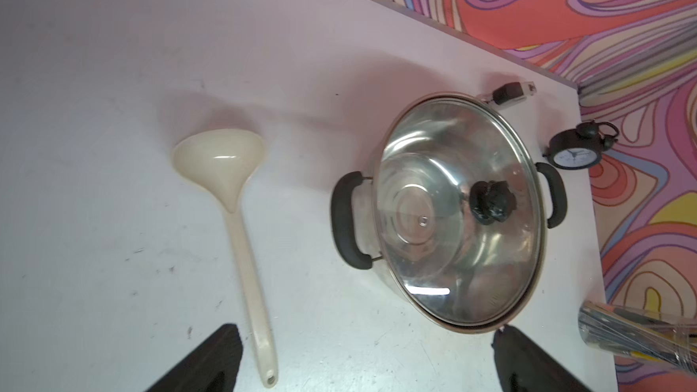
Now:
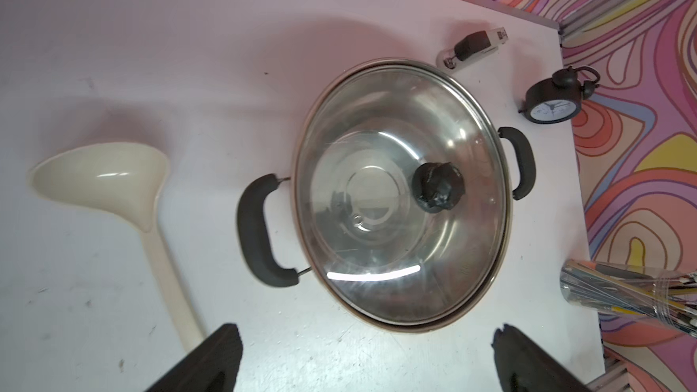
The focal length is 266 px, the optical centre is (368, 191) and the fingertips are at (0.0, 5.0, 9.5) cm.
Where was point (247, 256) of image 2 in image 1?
[336, 237]
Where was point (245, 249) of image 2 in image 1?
[335, 230]
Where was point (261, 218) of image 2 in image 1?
[349, 205]
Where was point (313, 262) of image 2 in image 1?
[384, 252]
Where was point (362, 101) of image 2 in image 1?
[421, 127]
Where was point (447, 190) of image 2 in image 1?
[502, 204]
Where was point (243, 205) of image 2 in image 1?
[337, 192]
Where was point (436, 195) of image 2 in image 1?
[492, 207]
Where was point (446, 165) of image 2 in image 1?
[502, 183]
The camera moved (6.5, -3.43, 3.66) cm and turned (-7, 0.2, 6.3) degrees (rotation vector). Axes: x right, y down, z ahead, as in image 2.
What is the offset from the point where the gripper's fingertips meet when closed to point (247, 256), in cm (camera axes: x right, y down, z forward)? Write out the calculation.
Match in image 1: (336, 237)
Lens distortion: small
Corrected for the turn = (336, 237) rotated by (7, -0.2, -6.3) degrees = (339, 207)
Shift in x = 339 - 247 = 92 px
Pixels from centre = 339 - 368 = -29 px
Depth = (focal length · move right - pixels from centre · move ahead) / shift = (266 · 6.5 - (-29) · 3.66) / 92 = (1729 - (-106.14)) / 92 = 1835.14 / 92 = 19.9 cm
Right of the camera ≈ -9.1 cm
Down from the camera ≈ 4.6 cm
From the fingertips = (right, down, depth) - fingertips = (-9.1, 4.6, 19.9) - (0.0, 5.0, 9.5) = (-9.1, -0.4, 10.4) cm
Would closing now pinch that exact spot? no
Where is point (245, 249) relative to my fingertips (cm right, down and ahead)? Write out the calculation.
Match in image 1: (335, 230)
Lens distortion: small
Corrected for the turn = (335, 230) rotated by (7, -0.2, -6.3) degrees = (337, 201)
Shift in x = 337 - 245 = 92 px
Pixels from centre = 337 - 368 = -31 px
Depth = (focal length · move right - pixels from centre · move ahead) / shift = (266 · 6.5 - (-31) · 3.66) / 92 = (1729 - (-113.46)) / 92 = 1842.46 / 92 = 20.0 cm
Right of the camera ≈ -9.3 cm
Down from the camera ≈ 4.1 cm
From the fingertips = (right, down, depth) - fingertips = (-9.3, 4.1, 20.0) - (0.0, 5.0, 9.5) = (-9.3, -0.9, 10.5) cm
Would closing now pinch that exact spot? no
